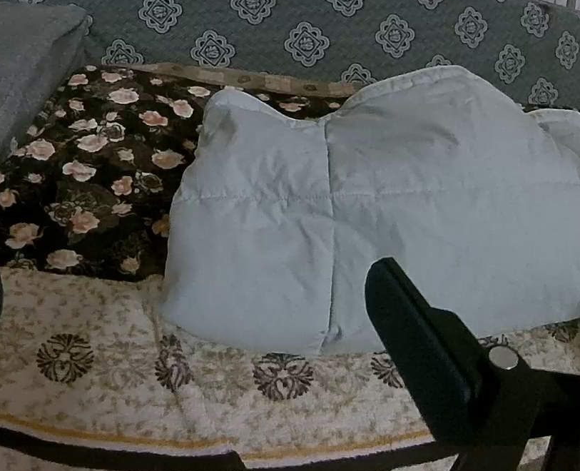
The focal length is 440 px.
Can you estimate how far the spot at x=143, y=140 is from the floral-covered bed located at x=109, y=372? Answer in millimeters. Just about 344 millimeters.
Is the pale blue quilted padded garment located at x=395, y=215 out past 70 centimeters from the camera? no
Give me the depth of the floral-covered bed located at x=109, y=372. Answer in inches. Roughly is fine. 12 inches, roughly.
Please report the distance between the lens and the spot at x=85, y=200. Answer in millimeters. It's about 454 millimeters away.
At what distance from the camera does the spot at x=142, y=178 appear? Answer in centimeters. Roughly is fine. I'd estimate 51 centimeters.
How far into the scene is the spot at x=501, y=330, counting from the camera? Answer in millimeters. Depth: 349 millimeters.
